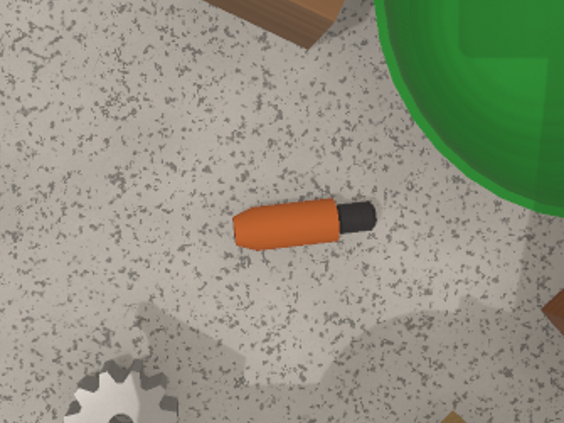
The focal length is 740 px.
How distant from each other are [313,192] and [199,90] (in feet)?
0.18

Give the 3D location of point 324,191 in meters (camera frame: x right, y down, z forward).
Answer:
(0.015, -0.007, 0.268)

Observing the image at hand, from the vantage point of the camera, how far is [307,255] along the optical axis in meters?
0.27

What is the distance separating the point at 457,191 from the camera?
0.898 feet

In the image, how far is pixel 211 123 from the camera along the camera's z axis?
0.859 feet

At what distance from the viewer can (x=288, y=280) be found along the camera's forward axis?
268mm

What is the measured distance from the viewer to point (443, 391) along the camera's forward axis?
0.28 m

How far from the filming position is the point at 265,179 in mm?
265

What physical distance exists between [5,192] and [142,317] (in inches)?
2.56

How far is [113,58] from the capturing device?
10.10 inches

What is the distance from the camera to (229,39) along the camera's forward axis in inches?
10.28

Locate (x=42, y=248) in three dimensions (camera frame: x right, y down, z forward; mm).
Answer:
(-84, 13, 257)

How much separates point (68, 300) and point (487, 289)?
15.2cm
